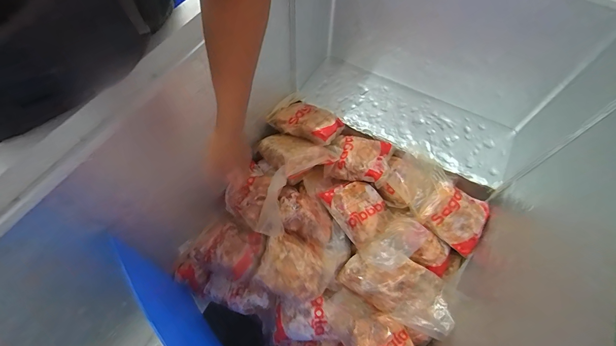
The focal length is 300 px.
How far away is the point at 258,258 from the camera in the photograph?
83.7 cm

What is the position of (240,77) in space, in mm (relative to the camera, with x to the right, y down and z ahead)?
(-99, -140, 445)

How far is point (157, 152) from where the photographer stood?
0.92 m

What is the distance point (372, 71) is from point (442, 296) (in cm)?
76.1

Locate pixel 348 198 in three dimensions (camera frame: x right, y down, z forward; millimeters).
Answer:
(117, 74, 872)

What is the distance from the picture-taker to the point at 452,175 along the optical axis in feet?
3.10

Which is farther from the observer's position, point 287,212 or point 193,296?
point 193,296

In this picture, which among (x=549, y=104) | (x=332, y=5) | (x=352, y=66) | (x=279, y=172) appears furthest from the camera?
(x=352, y=66)

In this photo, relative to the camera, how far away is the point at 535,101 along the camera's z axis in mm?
904

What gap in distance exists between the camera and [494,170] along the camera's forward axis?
92.2cm

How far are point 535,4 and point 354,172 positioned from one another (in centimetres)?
60.9

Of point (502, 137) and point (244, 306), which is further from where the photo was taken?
point (502, 137)

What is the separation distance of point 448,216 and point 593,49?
1.706 feet

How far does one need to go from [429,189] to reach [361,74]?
0.49 m

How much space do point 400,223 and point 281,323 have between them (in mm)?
431

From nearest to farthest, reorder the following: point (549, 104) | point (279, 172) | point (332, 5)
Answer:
point (279, 172), point (549, 104), point (332, 5)

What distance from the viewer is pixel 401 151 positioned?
97.6 cm

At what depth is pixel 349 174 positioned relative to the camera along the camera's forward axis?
0.92m

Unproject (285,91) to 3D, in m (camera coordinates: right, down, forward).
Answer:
(-0.073, -0.264, 0.977)

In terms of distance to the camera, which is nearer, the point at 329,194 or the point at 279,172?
the point at 279,172

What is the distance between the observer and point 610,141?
0.64 meters

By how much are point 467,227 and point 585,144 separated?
1.086ft

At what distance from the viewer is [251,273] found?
2.661ft
